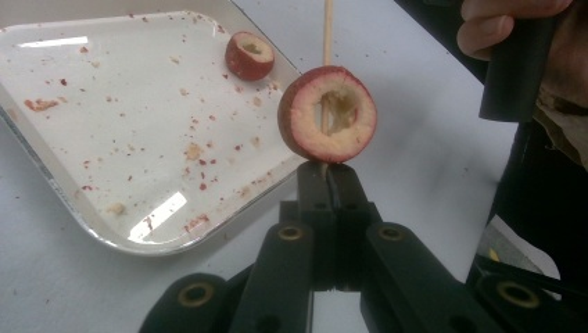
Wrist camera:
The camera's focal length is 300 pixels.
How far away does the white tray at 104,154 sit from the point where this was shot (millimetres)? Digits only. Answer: 132
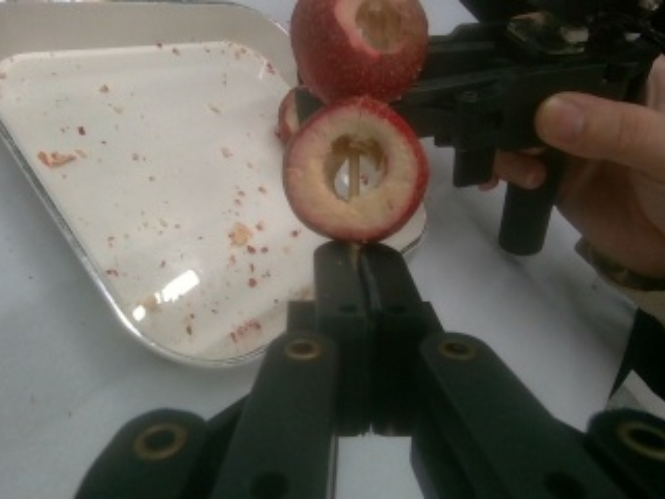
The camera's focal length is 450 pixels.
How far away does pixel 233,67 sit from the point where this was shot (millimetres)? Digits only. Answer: 220
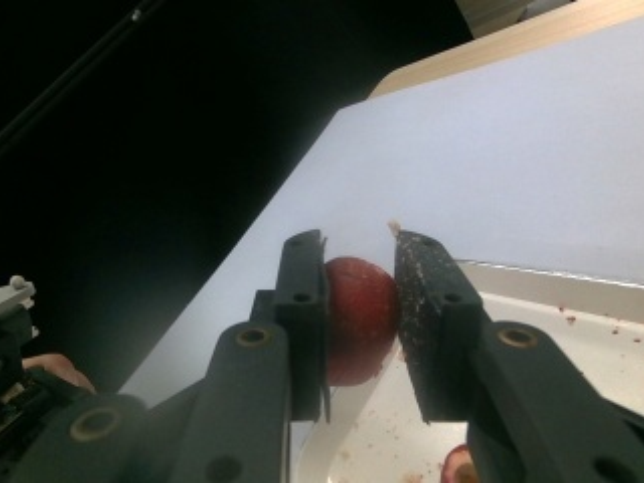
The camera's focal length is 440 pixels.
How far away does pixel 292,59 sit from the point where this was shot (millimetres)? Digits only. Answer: 1227
